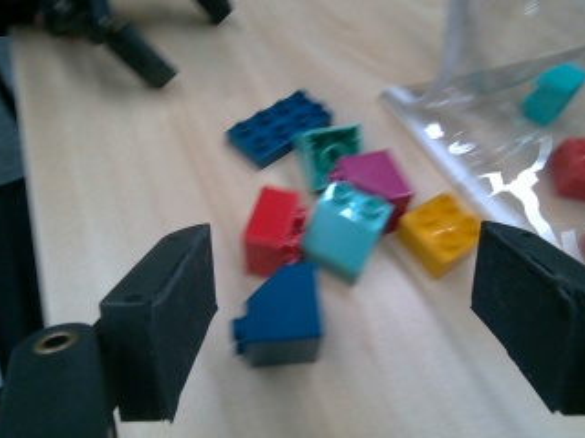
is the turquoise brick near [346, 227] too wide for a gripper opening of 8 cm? no
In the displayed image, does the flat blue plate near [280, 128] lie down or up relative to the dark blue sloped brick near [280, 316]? up
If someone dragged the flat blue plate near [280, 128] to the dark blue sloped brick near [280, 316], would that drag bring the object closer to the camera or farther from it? closer
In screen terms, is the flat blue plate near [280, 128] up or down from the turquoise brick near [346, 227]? up
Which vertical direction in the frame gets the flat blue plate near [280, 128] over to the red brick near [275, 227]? down
